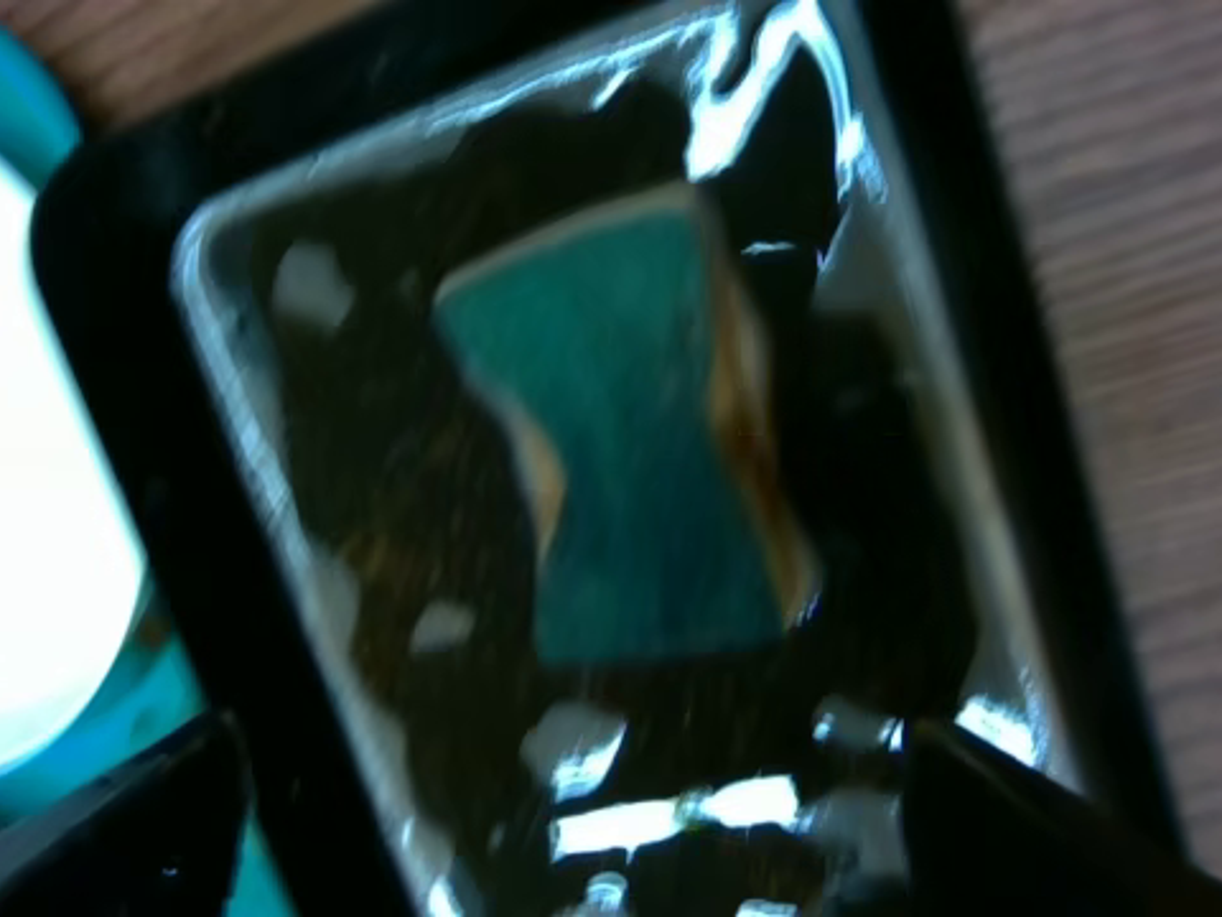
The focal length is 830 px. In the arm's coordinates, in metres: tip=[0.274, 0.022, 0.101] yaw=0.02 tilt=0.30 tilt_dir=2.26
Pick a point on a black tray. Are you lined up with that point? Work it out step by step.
Black tray: at (108, 281)
Spot straight below the gripper: (644, 548)
Error right in the image ≈ -0.126 m
Error up in the image ≈ 0.055 m
Image right, in the arm's axes = (cos(yaw), sin(yaw)) = (cos(0.02), sin(0.02)) = (1.000, 0.020)
Image up, in the arm's axes = (-sin(yaw), cos(yaw)) = (-0.020, 1.000)
Move = error right · image right + error up · image up = -0.126 · (1.000, 0.020) + 0.055 · (-0.020, 1.000) = (-0.127, 0.052) m
Target = tip + move = (0.274, 0.022) + (-0.127, 0.052) = (0.147, 0.074) m
Distance to move = √((-0.127)² + 0.052²) = 0.137 m
Lined up (within 0.02 m)? 0.137 ≥ 0.02, so no
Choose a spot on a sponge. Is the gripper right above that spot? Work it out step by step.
Sponge: at (630, 436)
Spot straight below the gripper: (644, 548)
Error right in the image ≈ -0.005 m
Error up in the image ≈ 0.023 m
Image right, in the arm's axes = (cos(yaw), sin(yaw)) = (cos(0.02), sin(0.02)) = (1.000, 0.020)
Image up, in the arm's axes = (-sin(yaw), cos(yaw)) = (-0.020, 1.000)
Move = error right · image right + error up · image up = -0.005 · (1.000, 0.020) + 0.023 · (-0.020, 1.000) = (-0.005, 0.023) m
Target = tip + move = (0.274, 0.022) + (-0.005, 0.023) = (0.269, 0.045) m
Distance to move = √((-0.005)² + 0.023²) = 0.024 m
Lined up (within 0.02 m)? 0.024 ≥ 0.02, so no
